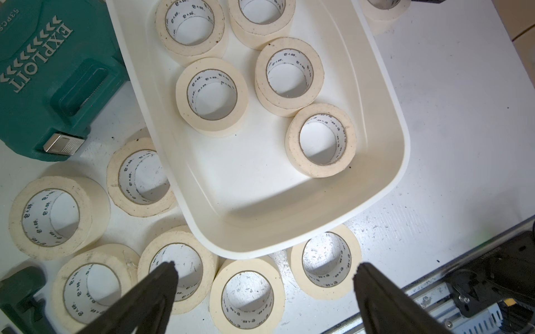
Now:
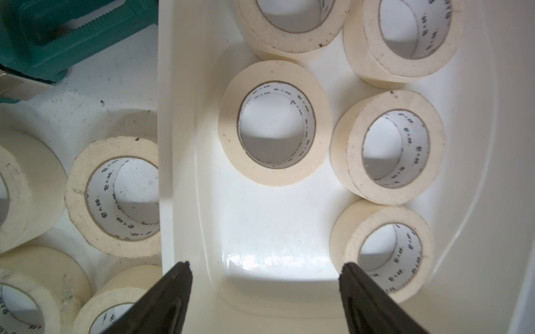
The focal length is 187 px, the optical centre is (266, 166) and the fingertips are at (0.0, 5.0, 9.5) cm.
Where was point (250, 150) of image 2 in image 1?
[204, 116]
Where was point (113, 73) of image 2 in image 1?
[113, 118]
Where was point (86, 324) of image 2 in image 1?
[145, 270]
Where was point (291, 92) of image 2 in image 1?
[215, 75]
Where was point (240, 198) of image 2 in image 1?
[215, 154]
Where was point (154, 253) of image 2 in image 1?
[171, 203]
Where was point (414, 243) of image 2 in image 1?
[337, 124]
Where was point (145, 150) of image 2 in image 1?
[144, 144]
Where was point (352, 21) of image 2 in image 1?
[232, 22]
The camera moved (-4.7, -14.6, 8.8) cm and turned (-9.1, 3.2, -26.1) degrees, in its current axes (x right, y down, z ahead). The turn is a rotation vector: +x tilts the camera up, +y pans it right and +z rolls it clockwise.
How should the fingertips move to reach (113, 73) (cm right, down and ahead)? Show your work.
In image 1: (113, 118)
Lens distortion: small
With the camera's turn undone = (113, 118) rotated by (9.1, -3.2, 26.1) degrees = (130, 7)
Shift in y = 7 − 73 = -66 px
Pixels from centre = 7 − 166 = -159 px
Depth = (focal length × move down − pixels from centre × move ahead) ÷ shift = (187 × (-14.6) − (-159) × 8.8) ÷ (-66) = (-2730.2 − (-1399.2)) ÷ (-66) = -1331 ÷ (-66) = 20.2 cm
Right of the camera ≈ -16.6 cm
Down from the camera ≈ -9.4 cm
From the fingertips = (right, down, depth) − fingertips = (-16.6, -9.4, 20.2) − (0.0, 5.0, 9.5) = (-16.6, -14.4, 10.7) cm
Would the fingertips close on that exact spot? no
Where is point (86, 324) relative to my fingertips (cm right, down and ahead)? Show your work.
In image 1: (145, 270)
Lens distortion: small
With the camera's turn undone = (145, 270) rotated by (9.1, -3.2, 26.1) degrees = (109, 175)
Shift in y = 175 − 324 = -149 px
Pixels from centre = 175 − 166 = 9 px
Depth = (focal length × move down − pixels from centre × move ahead) ÷ shift = (187 × (-14.6) − 9 × 8.8) ÷ (-149) = (-2730.2 − 79.2) ÷ (-149) = -2809.4 ÷ (-149) = 18.9 cm
Right of the camera ≈ -18.3 cm
Down from the camera ≈ 15.0 cm
From the fingertips = (right, down, depth) − fingertips = (-18.3, 15.0, 18.9) − (0.0, 5.0, 9.5) = (-18.3, 10.0, 9.4) cm
Would the fingertips close on that exact spot? no
